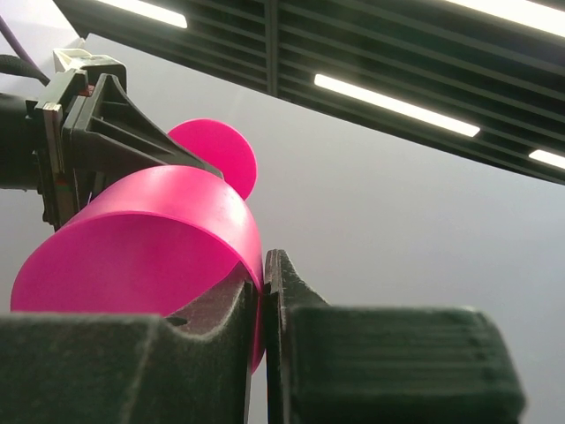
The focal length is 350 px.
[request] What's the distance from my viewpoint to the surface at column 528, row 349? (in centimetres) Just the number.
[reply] 65.6
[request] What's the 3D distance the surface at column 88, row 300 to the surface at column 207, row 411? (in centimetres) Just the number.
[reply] 10.7
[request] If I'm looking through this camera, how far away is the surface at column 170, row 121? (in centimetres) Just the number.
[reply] 75.6
